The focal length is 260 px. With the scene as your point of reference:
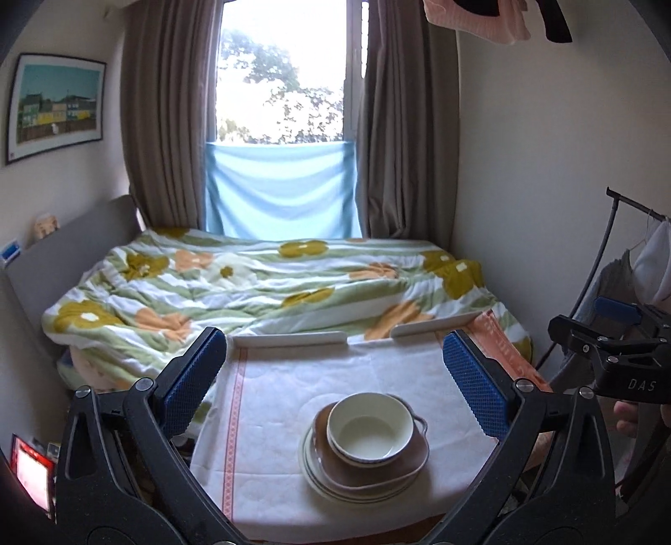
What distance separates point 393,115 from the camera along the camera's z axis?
4.202ft

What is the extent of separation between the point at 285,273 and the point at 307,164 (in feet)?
2.507

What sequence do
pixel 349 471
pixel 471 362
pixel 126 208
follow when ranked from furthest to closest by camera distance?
pixel 126 208 > pixel 349 471 > pixel 471 362

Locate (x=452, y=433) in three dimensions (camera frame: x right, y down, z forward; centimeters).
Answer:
(20.9, 30.9, 34.4)

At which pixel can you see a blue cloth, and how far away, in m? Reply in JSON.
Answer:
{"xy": [283, 196], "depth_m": 1.619}

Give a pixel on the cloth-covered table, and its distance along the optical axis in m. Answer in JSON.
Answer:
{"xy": [293, 377], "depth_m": 0.474}

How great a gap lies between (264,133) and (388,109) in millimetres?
783

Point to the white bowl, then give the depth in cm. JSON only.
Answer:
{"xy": [368, 428], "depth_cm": 31.2}

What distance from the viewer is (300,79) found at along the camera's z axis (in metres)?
1.354

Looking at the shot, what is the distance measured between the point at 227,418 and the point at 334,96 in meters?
1.715

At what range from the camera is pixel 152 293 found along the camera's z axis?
2.950 ft

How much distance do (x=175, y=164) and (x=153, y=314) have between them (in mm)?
938

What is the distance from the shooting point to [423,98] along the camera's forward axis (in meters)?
1.240

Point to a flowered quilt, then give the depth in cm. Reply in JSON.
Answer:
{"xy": [268, 289], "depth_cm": 106.4}

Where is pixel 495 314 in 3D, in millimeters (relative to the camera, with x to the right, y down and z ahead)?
(635, 219, 857)

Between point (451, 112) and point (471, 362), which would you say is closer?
point (471, 362)

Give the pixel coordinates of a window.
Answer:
(285, 79)

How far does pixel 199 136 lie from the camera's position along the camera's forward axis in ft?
4.185

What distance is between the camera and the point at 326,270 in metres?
1.213

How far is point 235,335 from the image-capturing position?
0.512 meters

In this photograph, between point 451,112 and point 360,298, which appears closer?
point 360,298

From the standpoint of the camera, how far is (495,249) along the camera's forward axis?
3.708 feet
